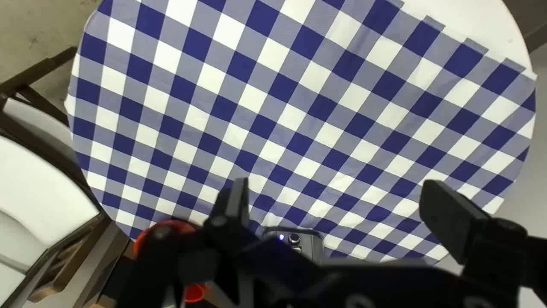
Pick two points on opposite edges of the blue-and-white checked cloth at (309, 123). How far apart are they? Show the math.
True size: about 87.4 cm
Endpoints: (66, 101), (528, 144)
Size in pixels = sqrt((528 - 66)^2 + (144 - 101)^2) = 464 px
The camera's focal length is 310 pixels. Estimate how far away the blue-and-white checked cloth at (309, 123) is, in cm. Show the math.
Depth = focal length * true size / size in pixels = 310 * 87.4 / 464 = 58.4 cm
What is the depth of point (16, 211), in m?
1.08
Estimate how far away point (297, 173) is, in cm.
65.9
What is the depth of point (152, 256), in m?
0.10
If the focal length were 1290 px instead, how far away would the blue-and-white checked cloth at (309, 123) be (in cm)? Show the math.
Depth = focal length * true size / size in pixels = 1290 * 87.4 / 464 = 243.0 cm
